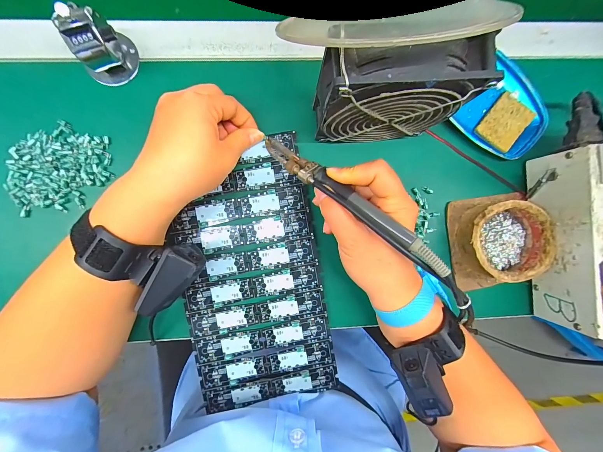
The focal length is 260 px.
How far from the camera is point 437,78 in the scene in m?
0.175

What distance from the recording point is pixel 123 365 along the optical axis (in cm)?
83.4

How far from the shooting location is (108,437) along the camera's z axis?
797mm

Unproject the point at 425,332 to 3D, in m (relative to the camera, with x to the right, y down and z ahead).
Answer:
(0.112, 0.097, 0.237)

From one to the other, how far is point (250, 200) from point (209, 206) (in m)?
0.044

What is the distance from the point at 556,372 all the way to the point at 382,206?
1656mm

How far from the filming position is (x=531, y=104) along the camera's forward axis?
297mm

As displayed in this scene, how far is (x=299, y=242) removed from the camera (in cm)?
28.4

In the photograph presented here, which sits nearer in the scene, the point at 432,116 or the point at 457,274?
the point at 432,116

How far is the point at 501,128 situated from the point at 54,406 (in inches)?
19.89

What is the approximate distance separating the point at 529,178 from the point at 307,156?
9.85 inches

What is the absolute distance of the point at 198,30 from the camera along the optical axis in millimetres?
278

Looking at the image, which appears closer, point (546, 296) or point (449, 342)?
point (449, 342)

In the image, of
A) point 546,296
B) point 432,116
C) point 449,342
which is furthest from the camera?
point 546,296

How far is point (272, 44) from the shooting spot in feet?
0.934

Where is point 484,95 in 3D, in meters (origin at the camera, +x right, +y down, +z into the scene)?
(0.211, -0.151, 0.302)

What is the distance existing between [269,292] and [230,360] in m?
0.085

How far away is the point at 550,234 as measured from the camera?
0.884ft

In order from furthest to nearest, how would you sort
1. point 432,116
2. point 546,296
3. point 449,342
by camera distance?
point 546,296
point 432,116
point 449,342

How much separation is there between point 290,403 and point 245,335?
83mm

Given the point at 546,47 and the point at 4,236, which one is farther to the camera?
the point at 546,47

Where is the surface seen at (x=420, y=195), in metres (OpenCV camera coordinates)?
(0.134, -0.034, 0.295)

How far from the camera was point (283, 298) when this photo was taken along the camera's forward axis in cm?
28.5
